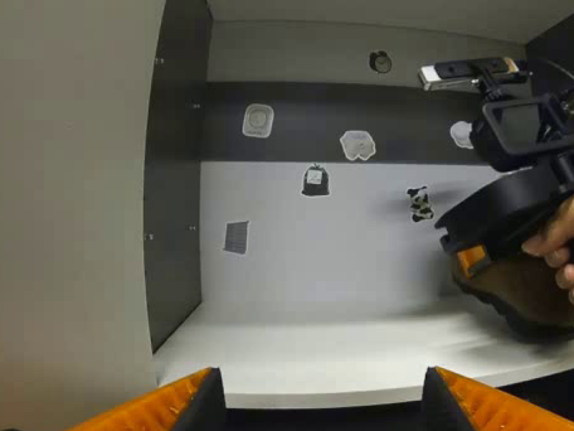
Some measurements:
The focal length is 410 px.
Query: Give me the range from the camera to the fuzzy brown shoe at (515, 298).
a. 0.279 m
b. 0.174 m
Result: a.
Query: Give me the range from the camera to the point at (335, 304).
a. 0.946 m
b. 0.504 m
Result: b.
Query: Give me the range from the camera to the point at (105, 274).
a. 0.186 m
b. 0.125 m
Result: a.
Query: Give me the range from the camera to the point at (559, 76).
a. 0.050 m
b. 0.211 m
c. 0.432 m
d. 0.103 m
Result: c.
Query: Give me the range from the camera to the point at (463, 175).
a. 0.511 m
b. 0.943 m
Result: a.
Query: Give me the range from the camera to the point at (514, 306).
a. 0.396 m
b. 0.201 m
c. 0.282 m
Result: c.
